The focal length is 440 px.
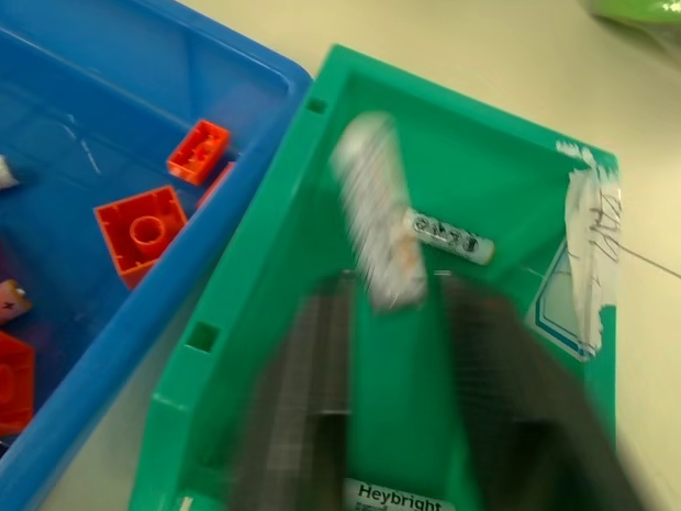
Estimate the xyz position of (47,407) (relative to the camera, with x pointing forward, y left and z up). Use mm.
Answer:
(108, 75, -39)

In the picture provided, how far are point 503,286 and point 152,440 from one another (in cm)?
16.1

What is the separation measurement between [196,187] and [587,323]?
17.4 centimetres

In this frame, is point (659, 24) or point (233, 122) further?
point (659, 24)

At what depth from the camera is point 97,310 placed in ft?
0.578

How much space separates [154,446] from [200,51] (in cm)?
15.8

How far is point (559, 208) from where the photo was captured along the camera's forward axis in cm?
17.6

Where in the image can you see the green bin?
(272, 325)

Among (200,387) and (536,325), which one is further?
(536,325)

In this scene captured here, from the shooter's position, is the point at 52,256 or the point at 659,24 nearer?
the point at 52,256

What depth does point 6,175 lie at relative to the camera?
190mm

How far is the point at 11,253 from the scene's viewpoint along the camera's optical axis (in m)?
0.181

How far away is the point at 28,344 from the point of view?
0.163m

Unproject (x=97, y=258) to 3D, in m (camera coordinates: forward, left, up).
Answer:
(0.187, 0.107, -0.001)

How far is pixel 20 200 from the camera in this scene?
19.3 centimetres

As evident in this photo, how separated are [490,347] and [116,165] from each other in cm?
20.2

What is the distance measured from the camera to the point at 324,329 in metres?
0.072

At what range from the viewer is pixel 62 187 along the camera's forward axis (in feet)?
0.653
